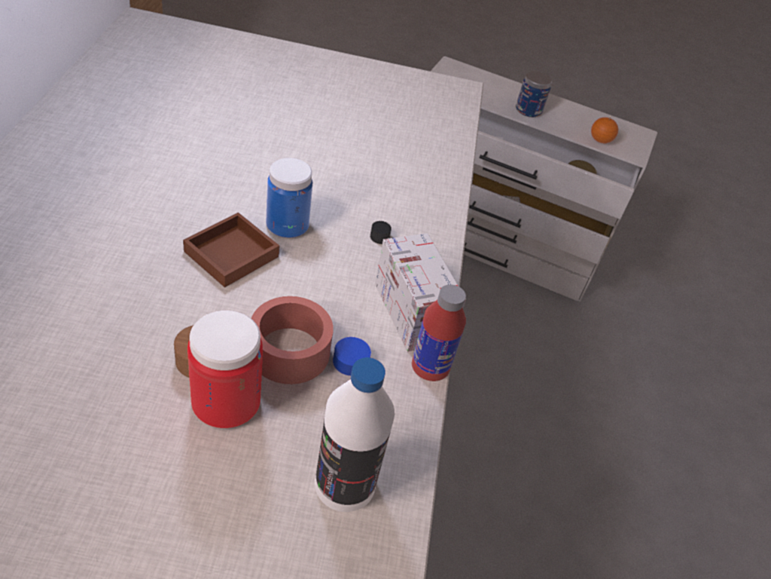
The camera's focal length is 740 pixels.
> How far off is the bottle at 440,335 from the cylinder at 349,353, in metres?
0.119 metres
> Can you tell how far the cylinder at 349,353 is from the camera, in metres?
0.899 metres
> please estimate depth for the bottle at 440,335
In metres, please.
0.854 metres
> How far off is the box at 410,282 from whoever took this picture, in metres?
0.910 metres
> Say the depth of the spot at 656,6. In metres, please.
4.181 metres
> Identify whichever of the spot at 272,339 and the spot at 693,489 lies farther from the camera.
the spot at 693,489
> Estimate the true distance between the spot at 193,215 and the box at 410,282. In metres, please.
0.355 metres
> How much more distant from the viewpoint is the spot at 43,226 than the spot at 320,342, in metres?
0.132 metres
